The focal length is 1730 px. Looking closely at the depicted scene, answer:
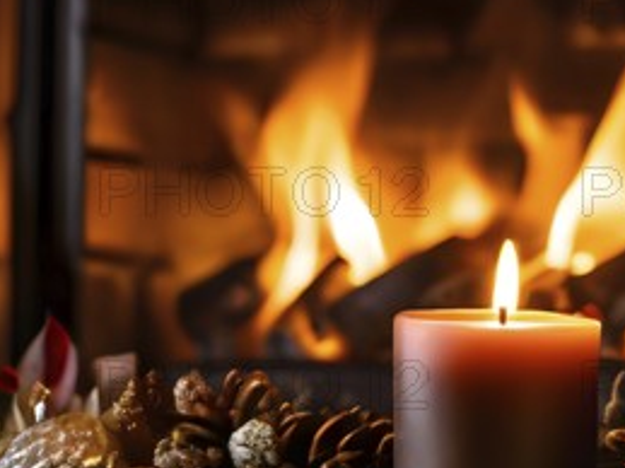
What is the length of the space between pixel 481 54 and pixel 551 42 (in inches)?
2.9

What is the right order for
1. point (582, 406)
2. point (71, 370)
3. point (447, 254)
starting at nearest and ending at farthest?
point (582, 406) → point (71, 370) → point (447, 254)

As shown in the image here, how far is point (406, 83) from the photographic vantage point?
1.63 m

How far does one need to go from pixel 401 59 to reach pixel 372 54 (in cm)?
5

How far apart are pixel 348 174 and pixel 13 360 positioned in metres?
0.34

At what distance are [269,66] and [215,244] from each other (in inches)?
6.9

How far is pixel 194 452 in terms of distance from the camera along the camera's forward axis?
3.00 feet

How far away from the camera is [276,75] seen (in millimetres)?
1614

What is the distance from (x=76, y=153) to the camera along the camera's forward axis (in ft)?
5.03

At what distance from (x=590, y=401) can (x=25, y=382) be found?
0.38 metres

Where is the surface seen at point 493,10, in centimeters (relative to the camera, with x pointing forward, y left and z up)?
(159, -17, 20)

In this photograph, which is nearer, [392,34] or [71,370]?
[71,370]

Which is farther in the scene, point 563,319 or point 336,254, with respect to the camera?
point 336,254

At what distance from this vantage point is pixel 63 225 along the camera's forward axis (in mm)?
1536

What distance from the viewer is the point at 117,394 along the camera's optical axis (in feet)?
3.31

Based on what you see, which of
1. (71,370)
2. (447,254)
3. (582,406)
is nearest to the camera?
(582,406)

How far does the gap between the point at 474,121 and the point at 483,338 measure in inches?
31.6

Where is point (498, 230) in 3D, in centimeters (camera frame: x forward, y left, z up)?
(155, -17, 0)

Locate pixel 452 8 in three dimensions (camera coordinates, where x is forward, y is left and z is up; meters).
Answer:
(1.61, -0.13, 0.21)

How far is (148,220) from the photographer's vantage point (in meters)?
1.64

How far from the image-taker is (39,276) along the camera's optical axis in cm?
154

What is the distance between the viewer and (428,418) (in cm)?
83

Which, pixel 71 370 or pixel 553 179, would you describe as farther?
pixel 553 179
